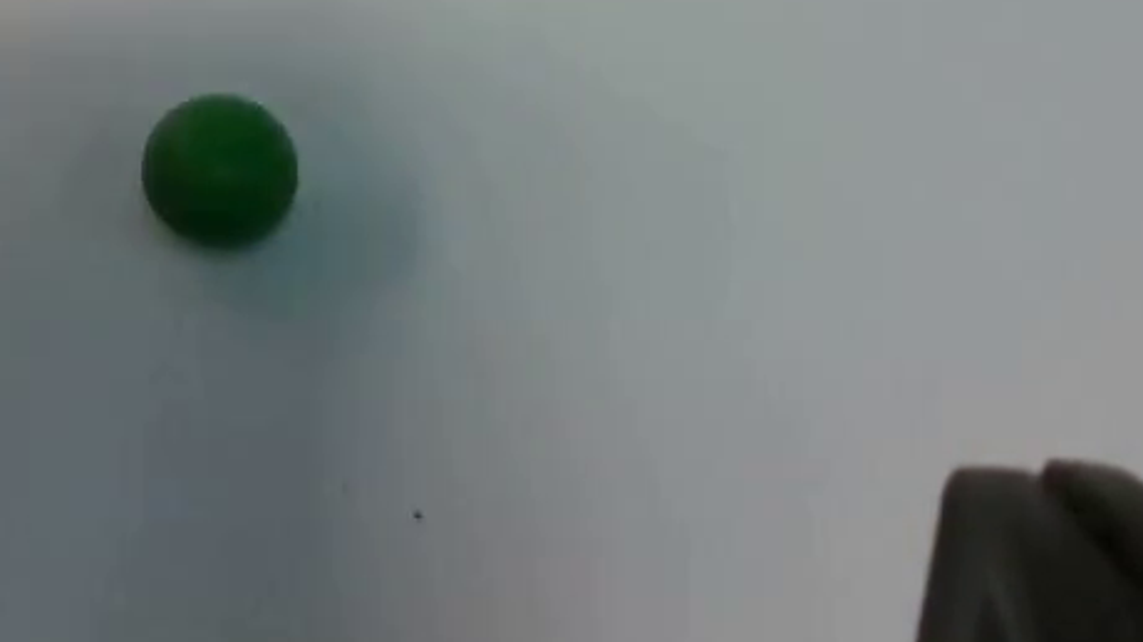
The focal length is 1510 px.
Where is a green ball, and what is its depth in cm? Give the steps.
Pixel: (221, 177)
Edges: (166, 116), (276, 226)
Size in pixels = √((276 − 166)² + (226 − 116)²) = 156 px
True size ≈ 4.3 cm
Distance = focal length × true size ÷ size in pixels = 1510 × 4.3 ÷ 156 = 41.6 cm
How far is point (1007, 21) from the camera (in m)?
0.469
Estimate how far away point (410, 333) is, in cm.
42.3
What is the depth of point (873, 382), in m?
0.414
